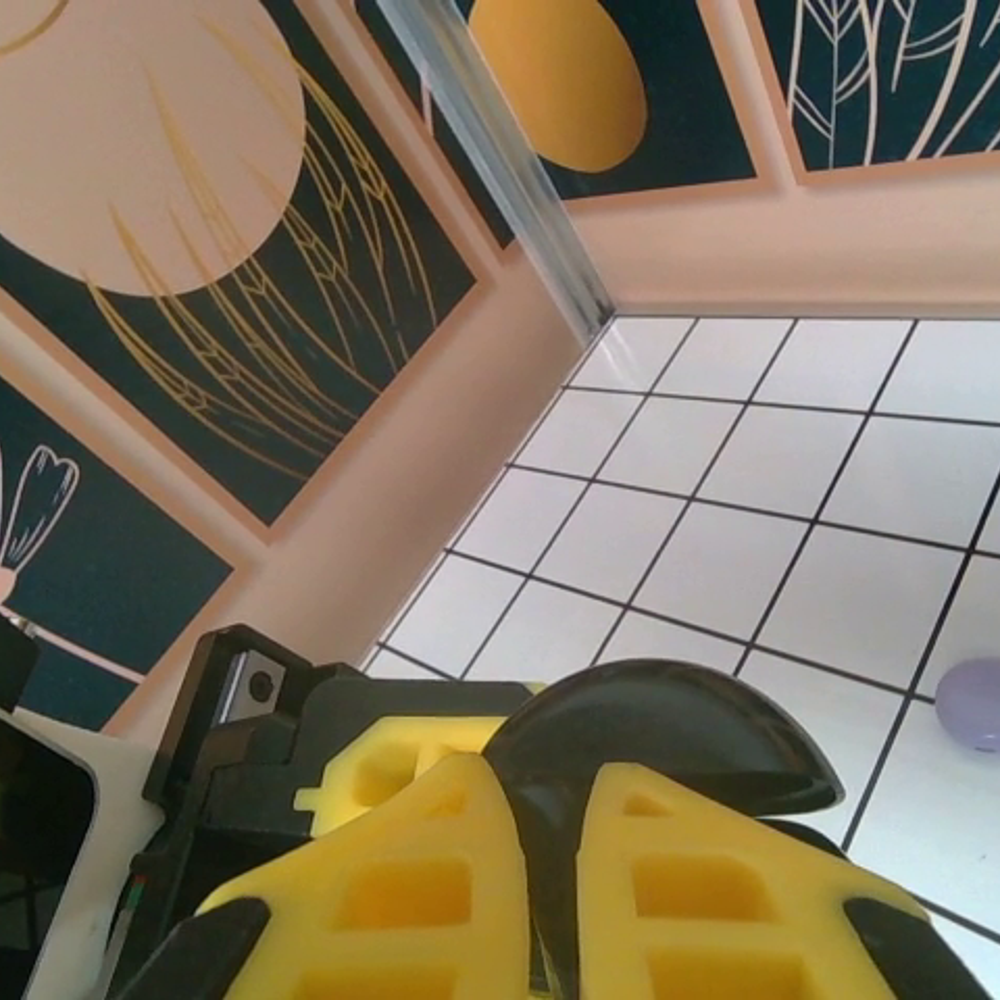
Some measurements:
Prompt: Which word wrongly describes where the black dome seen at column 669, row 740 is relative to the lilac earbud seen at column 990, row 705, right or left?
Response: Right

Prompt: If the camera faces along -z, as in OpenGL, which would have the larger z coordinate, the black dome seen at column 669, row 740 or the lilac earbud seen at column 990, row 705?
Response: The black dome

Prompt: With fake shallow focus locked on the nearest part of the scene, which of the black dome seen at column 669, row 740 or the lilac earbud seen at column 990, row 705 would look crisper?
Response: The black dome

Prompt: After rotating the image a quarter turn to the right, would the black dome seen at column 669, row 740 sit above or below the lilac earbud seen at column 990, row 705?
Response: Above

